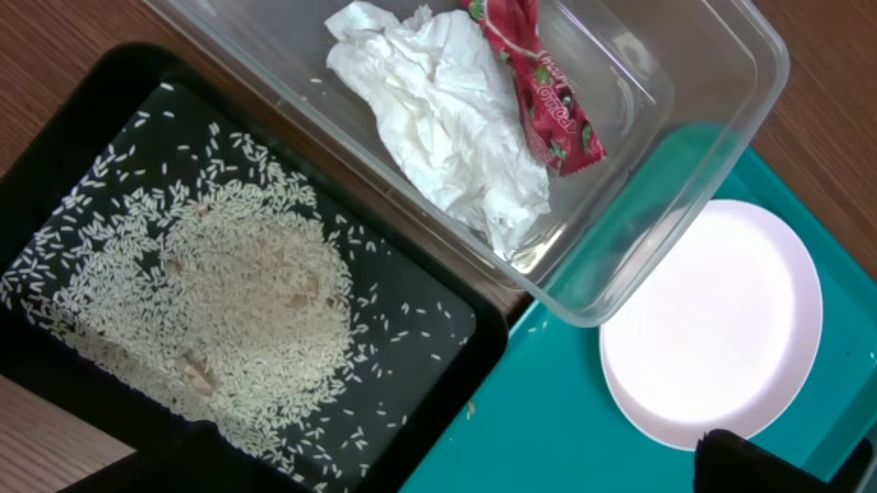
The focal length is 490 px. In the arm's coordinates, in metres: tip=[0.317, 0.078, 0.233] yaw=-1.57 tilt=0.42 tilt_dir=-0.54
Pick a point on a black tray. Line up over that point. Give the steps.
Black tray: pixel (17, 349)
Where the gripper would land: (381, 290)
Offset right in the picture ≈ -0.211 m
Offset up in the picture ≈ -0.031 m
Picture right, in the arm's axes = (cos(yaw), sin(yaw)) = (cos(-1.57), sin(-1.57)) = (0.001, -1.000)
Picture up, in the arm's axes = (-sin(yaw), cos(yaw)) = (1.000, 0.001)
Move = offset right · picture right + offset up · picture up = -0.211 · (0.001, -1.000) + (-0.031) · (1.000, 0.001) = (-0.031, 0.211) m
Target = tip + move = (0.317, 0.078) + (-0.031, 0.211) = (0.286, 0.289) m
Length of the move = √((-0.031)² + 0.211²) = 0.213 m
Lined up already (within 0.02 m)? 0.213 ≥ 0.02, so no
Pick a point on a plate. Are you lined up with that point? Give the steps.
Plate: pixel (709, 342)
Where the gripper would land: (381, 290)
Offset right in the picture ≈ 0.248 m
Offset up in the picture ≈ -0.044 m
Picture right, in the arm's axes = (cos(yaw), sin(yaw)) = (cos(-1.57), sin(-1.57)) = (0.001, -1.000)
Picture up, in the arm's axes = (-sin(yaw), cos(yaw)) = (1.000, 0.001)
Move = offset right · picture right + offset up · picture up = 0.248 · (0.001, -1.000) + (-0.044) · (1.000, 0.001) = (-0.044, -0.248) m
Target = tip + move = (0.317, 0.078) + (-0.044, -0.248) = (0.273, -0.170) m
Length of the move = √((-0.044)² + (-0.248)²) = 0.252 m
Lined up (within 0.02 m)? 0.252 ≥ 0.02, so no
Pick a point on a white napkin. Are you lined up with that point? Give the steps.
White napkin: pixel (422, 67)
Where the gripper would land: (381, 290)
Offset right in the picture ≈ 0.022 m
Offset up in the picture ≈ 0.135 m
Picture right, in the arm's axes = (cos(yaw), sin(yaw)) = (cos(-1.57), sin(-1.57)) = (0.001, -1.000)
Picture up, in the arm's axes = (-sin(yaw), cos(yaw)) = (1.000, 0.001)
Move = offset right · picture right + offset up · picture up = 0.022 · (0.001, -1.000) + 0.135 · (1.000, 0.001) = (0.135, -0.022) m
Target = tip + move = (0.317, 0.078) + (0.135, -0.022) = (0.452, 0.056) m
Length of the move = √(0.135² + (-0.022)²) = 0.137 m
Lined up (within 0.02 m)? 0.137 ≥ 0.02, so no
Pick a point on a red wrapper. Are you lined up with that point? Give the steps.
Red wrapper: pixel (563, 143)
Where the gripper would land: (381, 290)
Offset right in the picture ≈ 0.103 m
Offset up in the picture ≈ 0.092 m
Picture right, in the arm's axes = (cos(yaw), sin(yaw)) = (cos(-1.57), sin(-1.57)) = (0.001, -1.000)
Picture up, in the arm's axes = (-sin(yaw), cos(yaw)) = (1.000, 0.001)
Move = offset right · picture right + offset up · picture up = 0.103 · (0.001, -1.000) + 0.092 · (1.000, 0.001) = (0.092, -0.103) m
Target = tip + move = (0.317, 0.078) + (0.092, -0.103) = (0.409, -0.025) m
Length of the move = √(0.092² + (-0.103)²) = 0.138 m
Lined up (within 0.02 m)? 0.138 ≥ 0.02, so no
